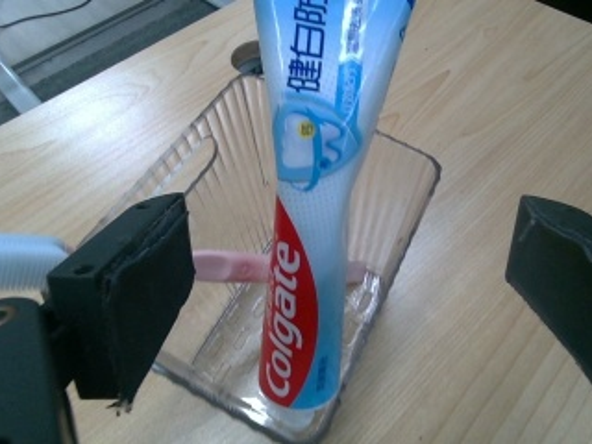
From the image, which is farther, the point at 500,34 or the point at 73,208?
the point at 500,34

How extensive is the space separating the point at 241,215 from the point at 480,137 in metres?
0.195

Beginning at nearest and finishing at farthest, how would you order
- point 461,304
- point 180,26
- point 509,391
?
point 509,391 → point 461,304 → point 180,26

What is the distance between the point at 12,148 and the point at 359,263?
0.888 ft

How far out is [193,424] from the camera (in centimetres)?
20.4

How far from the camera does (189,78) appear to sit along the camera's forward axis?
345mm

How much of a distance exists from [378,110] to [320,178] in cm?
3.1

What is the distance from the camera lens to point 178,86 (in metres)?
0.341

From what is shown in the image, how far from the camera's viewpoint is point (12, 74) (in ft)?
4.169

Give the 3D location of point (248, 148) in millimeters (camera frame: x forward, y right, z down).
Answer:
(189, -21, -34)

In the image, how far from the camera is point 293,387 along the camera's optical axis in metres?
0.163

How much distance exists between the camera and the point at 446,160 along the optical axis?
0.926 ft

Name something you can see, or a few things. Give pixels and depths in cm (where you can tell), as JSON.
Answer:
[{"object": "pink toothbrush", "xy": [228, 267], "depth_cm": 15.8}, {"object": "clear ribbed plastic container", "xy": [406, 154]}, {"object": "blue-white-red Colgate toothpaste tube", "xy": [313, 185], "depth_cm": 13.0}]

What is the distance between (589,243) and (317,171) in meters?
0.078

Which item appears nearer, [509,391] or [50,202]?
[509,391]

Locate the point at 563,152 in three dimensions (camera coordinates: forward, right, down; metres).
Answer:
(0.279, 0.196, -0.051)

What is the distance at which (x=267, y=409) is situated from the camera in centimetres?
17.9

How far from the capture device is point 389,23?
0.400 ft
